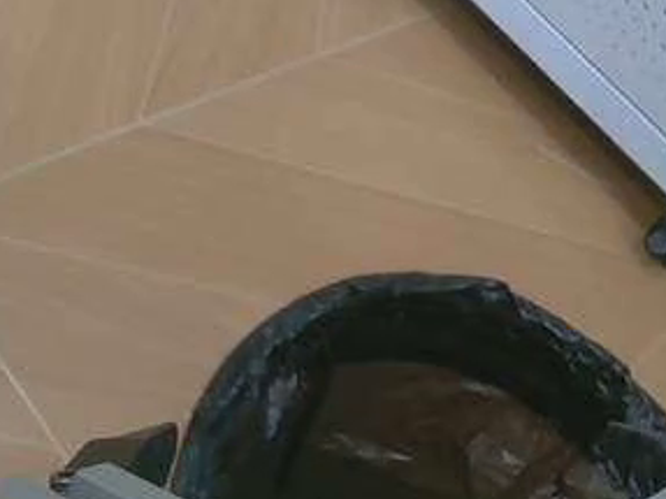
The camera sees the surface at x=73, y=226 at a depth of 68.8 centimetres.
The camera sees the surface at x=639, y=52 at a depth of 79.1 centimetres.
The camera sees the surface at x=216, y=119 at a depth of 79.0 centimetres.
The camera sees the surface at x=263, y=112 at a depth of 81.0 centimetres.
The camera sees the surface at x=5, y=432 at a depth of 58.9 centimetres.
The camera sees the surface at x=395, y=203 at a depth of 80.1 centimetres.
